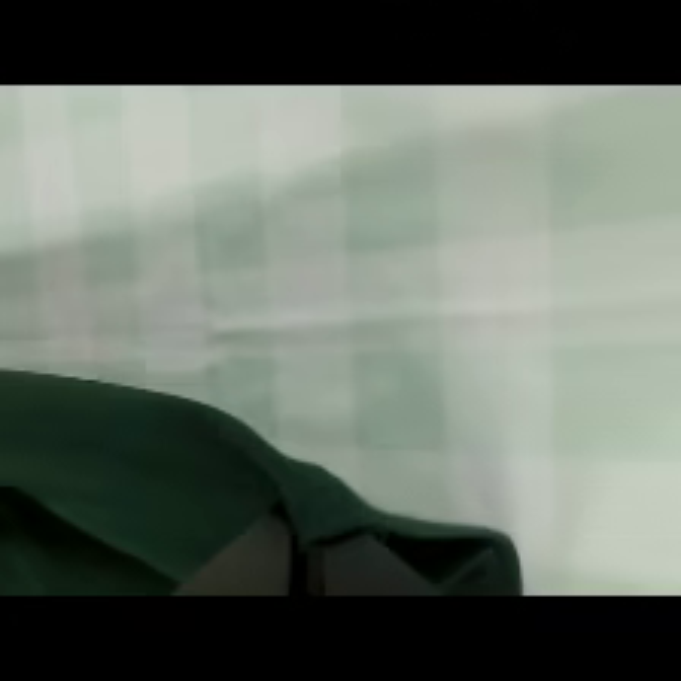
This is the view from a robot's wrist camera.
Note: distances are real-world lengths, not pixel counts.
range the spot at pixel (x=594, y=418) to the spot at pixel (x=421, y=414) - 63 millimeters.
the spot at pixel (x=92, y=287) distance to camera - 370 millimeters.
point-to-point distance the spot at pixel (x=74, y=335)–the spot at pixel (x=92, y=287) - 31 millimeters.
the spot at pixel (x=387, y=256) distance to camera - 273 millimeters.
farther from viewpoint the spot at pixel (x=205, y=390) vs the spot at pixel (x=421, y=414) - The spot at pixel (x=205, y=390).
